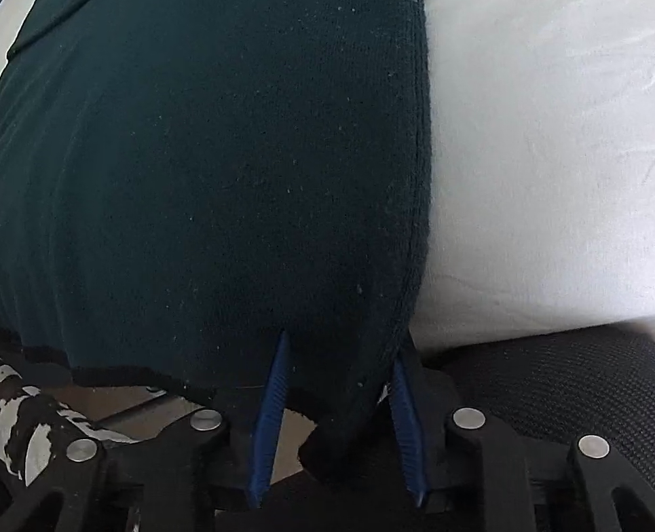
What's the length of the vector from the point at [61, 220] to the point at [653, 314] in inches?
10.6 inches.
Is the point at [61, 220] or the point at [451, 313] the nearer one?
The point at [451, 313].
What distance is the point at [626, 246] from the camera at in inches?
4.1 inches.
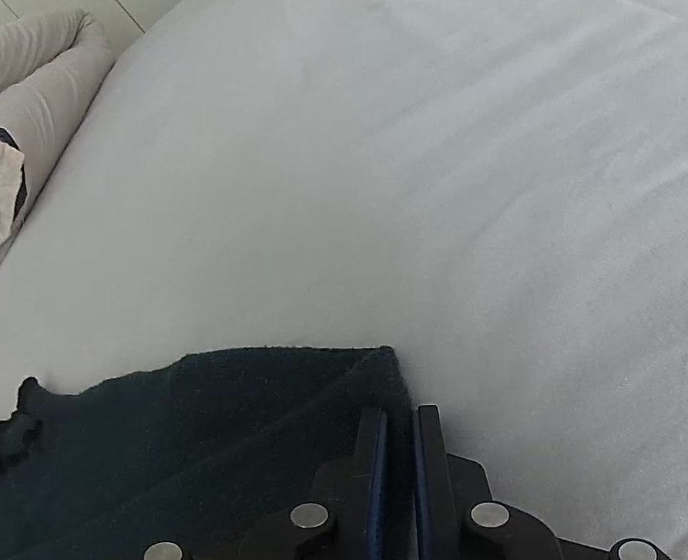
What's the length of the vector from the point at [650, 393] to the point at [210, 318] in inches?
7.0 inches.
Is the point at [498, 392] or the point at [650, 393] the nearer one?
The point at [650, 393].
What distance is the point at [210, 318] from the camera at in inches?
8.4 inches.
